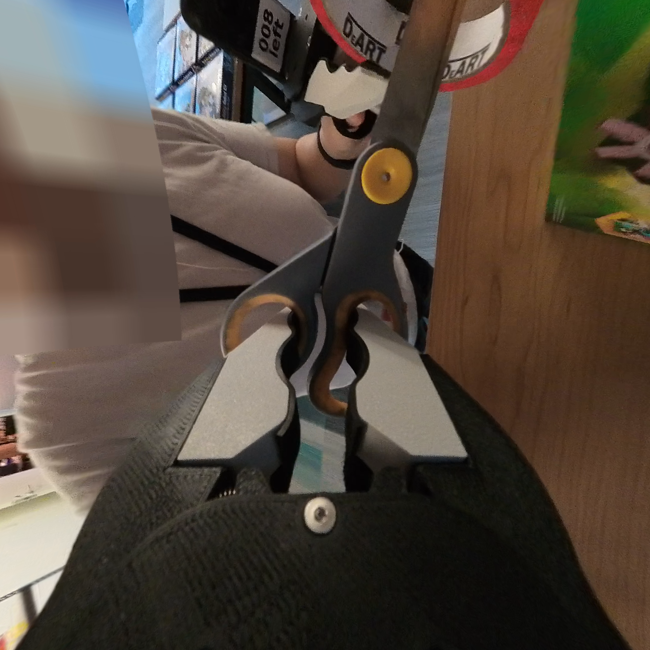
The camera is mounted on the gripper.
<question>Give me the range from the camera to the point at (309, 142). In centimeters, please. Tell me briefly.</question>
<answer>Looks like 42.8 cm.</answer>
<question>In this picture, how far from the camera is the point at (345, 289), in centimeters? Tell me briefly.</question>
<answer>11.1 cm from the camera.</answer>
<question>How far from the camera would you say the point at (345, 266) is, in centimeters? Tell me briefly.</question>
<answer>Depth: 10.8 cm.</answer>
